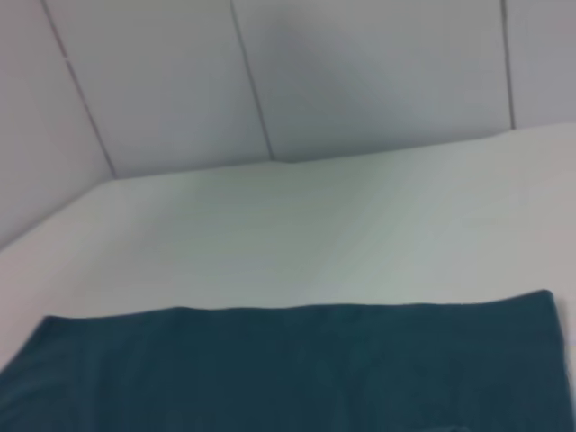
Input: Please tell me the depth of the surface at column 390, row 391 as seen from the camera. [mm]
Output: Approximately 398 mm
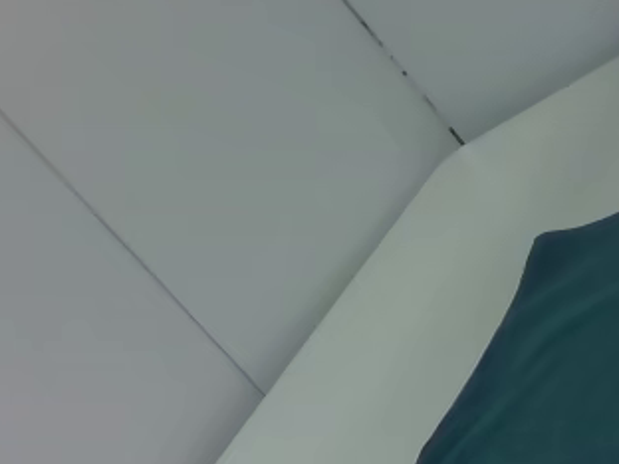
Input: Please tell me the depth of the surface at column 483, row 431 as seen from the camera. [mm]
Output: Approximately 650 mm
